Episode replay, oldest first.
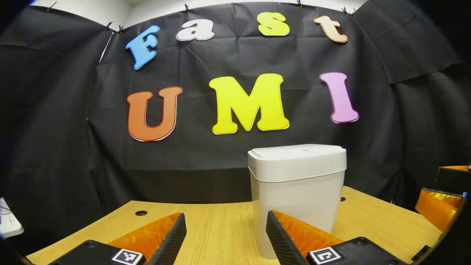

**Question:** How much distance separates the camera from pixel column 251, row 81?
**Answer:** It's 73.2 centimetres away.

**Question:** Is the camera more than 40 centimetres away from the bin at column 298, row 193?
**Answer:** No

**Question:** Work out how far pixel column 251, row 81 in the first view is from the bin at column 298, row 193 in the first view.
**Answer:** approx 60.8 centimetres

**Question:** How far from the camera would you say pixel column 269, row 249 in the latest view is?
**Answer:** Depth: 26.5 centimetres.

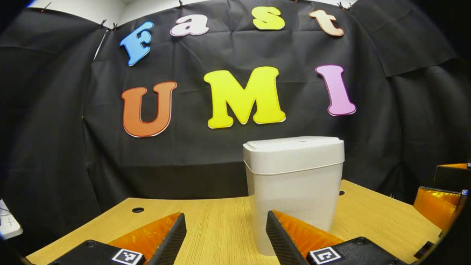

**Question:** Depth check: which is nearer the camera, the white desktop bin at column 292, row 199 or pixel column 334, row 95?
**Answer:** Closer: the white desktop bin at column 292, row 199

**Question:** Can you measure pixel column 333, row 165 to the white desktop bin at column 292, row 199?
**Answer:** Close to 9.3 centimetres.

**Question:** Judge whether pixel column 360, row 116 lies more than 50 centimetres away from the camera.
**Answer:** Yes

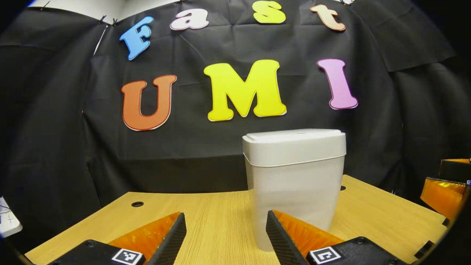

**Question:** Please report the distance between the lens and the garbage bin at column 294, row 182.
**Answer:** About 24.6 centimetres from the camera.

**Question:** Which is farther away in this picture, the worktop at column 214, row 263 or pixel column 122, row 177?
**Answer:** Pixel column 122, row 177.

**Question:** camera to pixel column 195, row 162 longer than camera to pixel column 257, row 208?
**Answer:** Yes

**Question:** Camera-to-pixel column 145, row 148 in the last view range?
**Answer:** Close to 65.7 centimetres.

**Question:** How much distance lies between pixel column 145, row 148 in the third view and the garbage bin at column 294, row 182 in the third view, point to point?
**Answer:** Somewhere around 62.7 centimetres.

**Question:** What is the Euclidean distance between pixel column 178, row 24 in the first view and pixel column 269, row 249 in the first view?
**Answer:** Estimated: 123.0 centimetres.

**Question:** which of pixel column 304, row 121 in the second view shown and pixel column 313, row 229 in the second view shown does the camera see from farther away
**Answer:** Pixel column 304, row 121 in the second view shown sits farther back.

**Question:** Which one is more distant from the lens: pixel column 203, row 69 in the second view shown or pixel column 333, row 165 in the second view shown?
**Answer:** Looks like pixel column 203, row 69 in the second view shown.

